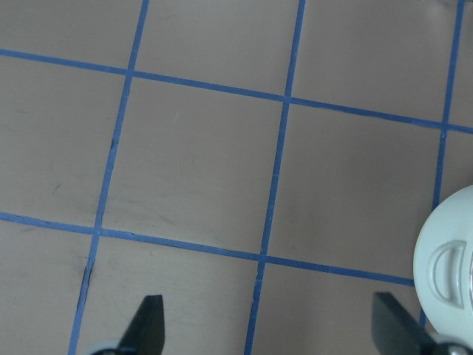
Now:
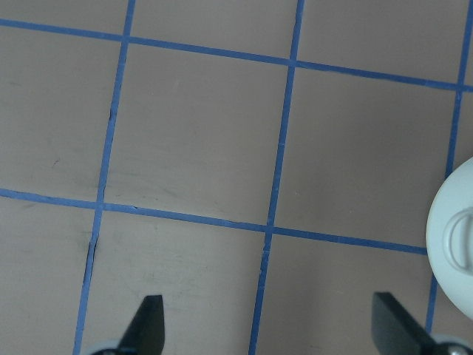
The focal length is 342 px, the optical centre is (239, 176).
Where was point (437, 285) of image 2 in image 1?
[425, 316]
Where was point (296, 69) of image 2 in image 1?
[290, 105]
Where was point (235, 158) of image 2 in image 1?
[230, 188]
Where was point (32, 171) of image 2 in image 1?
[33, 196]
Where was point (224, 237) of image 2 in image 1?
[218, 264]
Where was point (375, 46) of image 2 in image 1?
[365, 86]
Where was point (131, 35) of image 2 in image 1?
[135, 69]
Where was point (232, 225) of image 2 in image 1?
[226, 254]
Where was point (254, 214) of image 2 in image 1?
[248, 243]
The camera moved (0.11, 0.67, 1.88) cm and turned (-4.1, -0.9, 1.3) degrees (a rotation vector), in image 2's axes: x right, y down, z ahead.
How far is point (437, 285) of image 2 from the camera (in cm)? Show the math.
Match in image 1: (425, 316)
Lens distortion: small
With the camera's turn undone = (425, 316) rotated by (4.1, 0.9, -1.3) degrees = (430, 285)
Shift in x = 430 - 437 = -7 px, too small to triangulate
Estimated depth ≈ 47.8 cm
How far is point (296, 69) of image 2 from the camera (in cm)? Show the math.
Match in image 1: (290, 105)
Lens distortion: small
With the camera's turn undone = (290, 105) rotated by (4.1, 0.9, -1.3) degrees = (295, 78)
Shift in y = 78 - 69 = 9 px, too small to triangulate
Estimated depth ≈ 48.8 cm
